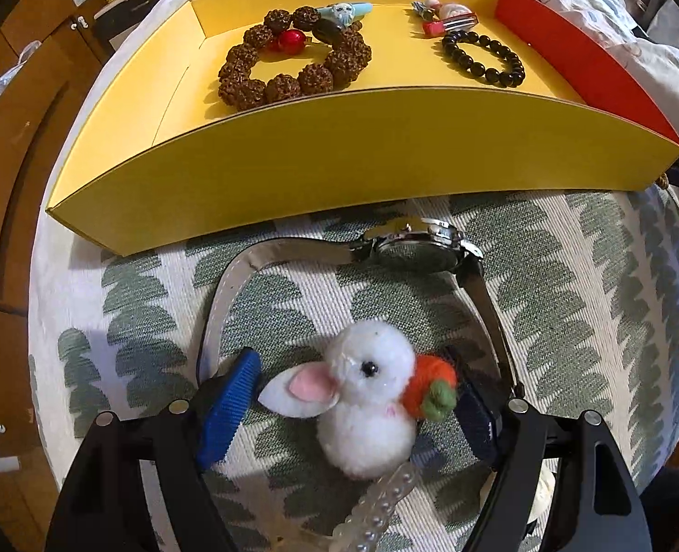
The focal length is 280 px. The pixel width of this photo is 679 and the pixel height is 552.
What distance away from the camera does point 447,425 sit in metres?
0.103

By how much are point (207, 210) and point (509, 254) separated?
5.16 inches

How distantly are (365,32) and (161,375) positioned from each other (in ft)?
0.835

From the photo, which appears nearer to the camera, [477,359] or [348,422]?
[348,422]

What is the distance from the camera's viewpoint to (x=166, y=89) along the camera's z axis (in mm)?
146

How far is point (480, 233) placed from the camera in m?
0.120

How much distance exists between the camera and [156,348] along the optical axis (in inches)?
4.41

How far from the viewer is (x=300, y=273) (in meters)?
0.122

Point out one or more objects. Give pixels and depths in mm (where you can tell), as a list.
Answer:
- white pompom rabbit hair clip [367, 399]: 79 mm
- pearl-studded clear clip [381, 505]
- yellow box [344, 150]: 80 mm
- brown bead bracelet [293, 63]
- silver wristwatch [418, 247]: 102 mm
- black bead bracelet [484, 54]

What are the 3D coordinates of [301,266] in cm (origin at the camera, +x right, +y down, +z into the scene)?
(-1.6, -0.4, 12.3)

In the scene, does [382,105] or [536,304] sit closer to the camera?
[382,105]

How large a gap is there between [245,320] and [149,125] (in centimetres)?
14.2

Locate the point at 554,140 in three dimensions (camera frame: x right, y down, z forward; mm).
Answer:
(79, -50, 74)

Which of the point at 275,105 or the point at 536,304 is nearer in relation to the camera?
the point at 275,105

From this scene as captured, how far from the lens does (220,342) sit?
0.358 ft

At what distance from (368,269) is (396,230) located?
3.0cm

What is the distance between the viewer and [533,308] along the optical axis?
0.109 metres

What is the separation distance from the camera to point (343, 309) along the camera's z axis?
11.8 cm
